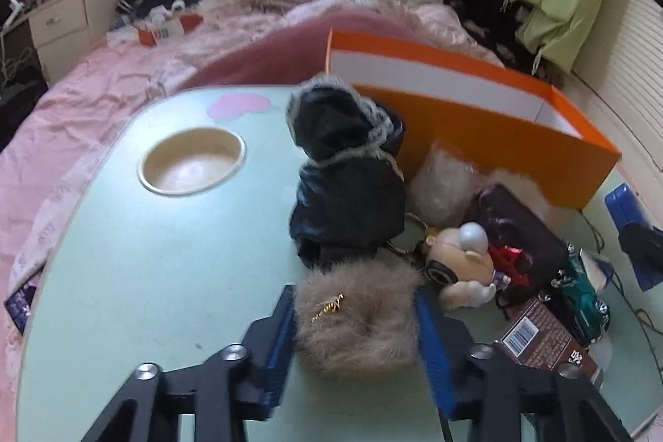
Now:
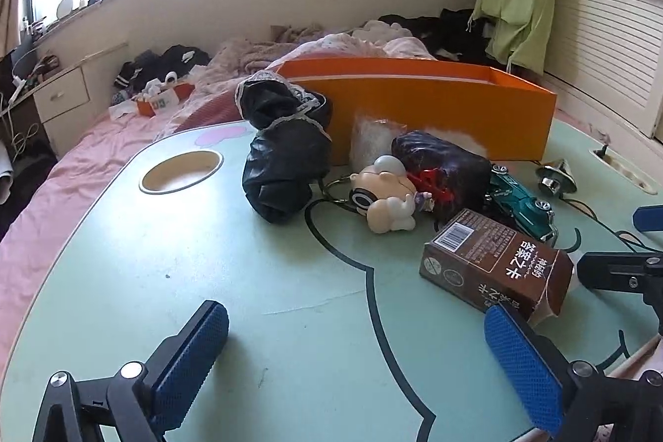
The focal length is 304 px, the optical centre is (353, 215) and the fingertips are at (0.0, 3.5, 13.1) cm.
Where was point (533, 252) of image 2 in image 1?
[579, 365]
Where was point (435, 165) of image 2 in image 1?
[519, 246]
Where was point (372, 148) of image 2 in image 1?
[444, 192]
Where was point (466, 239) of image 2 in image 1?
[530, 342]
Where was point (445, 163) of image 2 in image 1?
[532, 250]
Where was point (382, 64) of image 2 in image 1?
[437, 55]
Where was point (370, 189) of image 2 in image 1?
[451, 266]
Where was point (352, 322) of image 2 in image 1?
[429, 433]
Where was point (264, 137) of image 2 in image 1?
[323, 174]
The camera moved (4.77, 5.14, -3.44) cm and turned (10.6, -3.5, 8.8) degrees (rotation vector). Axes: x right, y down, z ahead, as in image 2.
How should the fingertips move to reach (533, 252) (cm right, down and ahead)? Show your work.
Same point in image 1: (579, 365)
Lens distortion: too large to triangulate
Depth by eye ~ 11.7 cm
Right of the camera ~ 8.0 cm
Down from the camera ~ 1.6 cm
From the fingertips = (right, down, depth) - fingertips = (8.0, 1.6, 11.7) - (0.0, 3.5, 13.1) = (8.0, -1.9, -1.4) cm
Between the fingers? no
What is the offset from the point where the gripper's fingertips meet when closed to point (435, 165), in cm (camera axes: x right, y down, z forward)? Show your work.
Same point in image 1: (519, 246)
Lens distortion: too large to triangulate
Depth by eye ~ 15.6 cm
Right of the camera = (x - centre x) * depth / focal length = (435 - 353) * 15.6 / 304 = 4.2 cm
Down from the camera = (y - centre y) * depth / focal length = (165 - 215) * 15.6 / 304 = -2.6 cm
From the fingertips = (right, down, depth) - fingertips = (4.2, -2.6, 15.6) - (0.0, 3.5, 13.1) = (4.2, -6.1, 2.5) cm
Between the fingers? no
